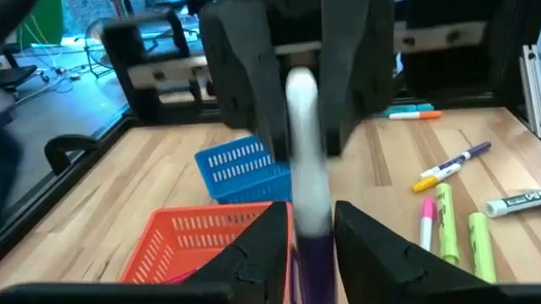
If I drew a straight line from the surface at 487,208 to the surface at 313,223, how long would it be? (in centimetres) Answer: Just about 36.2 cm.
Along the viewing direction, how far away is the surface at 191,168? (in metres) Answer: About 0.542 m.
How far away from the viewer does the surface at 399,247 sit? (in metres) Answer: Depth: 0.071 m.
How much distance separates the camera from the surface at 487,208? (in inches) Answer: The camera is 14.6 in from the surface at 487,208.
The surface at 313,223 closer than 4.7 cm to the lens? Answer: no
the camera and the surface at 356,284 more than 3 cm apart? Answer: yes
